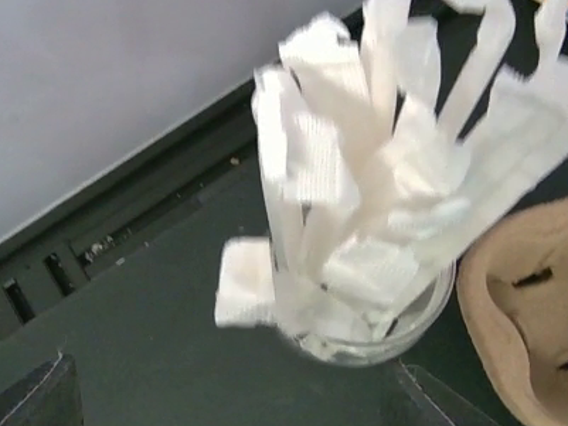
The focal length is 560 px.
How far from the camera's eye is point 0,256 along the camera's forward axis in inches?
14.07

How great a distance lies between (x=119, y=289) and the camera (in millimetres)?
314

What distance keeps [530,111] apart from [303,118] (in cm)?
4.4

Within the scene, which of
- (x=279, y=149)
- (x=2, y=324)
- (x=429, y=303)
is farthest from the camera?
(x=2, y=324)

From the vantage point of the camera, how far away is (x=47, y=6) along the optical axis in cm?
22.5

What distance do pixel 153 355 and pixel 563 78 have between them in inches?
10.18

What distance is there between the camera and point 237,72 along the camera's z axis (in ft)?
1.22

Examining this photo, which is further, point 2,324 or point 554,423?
point 2,324

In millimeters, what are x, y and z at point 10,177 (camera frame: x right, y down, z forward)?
(-160, -21, 311)

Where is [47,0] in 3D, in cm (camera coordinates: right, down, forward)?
(-9.9, -8.9, 22.2)

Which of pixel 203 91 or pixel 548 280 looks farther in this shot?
pixel 203 91

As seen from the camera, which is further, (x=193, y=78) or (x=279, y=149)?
(x=193, y=78)

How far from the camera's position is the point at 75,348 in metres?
0.31

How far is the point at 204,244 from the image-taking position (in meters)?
0.32

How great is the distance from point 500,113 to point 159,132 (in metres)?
0.29

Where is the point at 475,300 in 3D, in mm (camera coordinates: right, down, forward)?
(86, 40, 261)

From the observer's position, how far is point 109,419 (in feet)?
0.97

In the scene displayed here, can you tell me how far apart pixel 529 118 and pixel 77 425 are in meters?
0.10

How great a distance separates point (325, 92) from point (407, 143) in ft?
0.07

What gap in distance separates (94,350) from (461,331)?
0.663 ft

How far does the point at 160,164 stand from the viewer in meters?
0.37

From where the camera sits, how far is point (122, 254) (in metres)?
0.33

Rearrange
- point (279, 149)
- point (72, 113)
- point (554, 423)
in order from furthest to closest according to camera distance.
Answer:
1. point (72, 113)
2. point (554, 423)
3. point (279, 149)
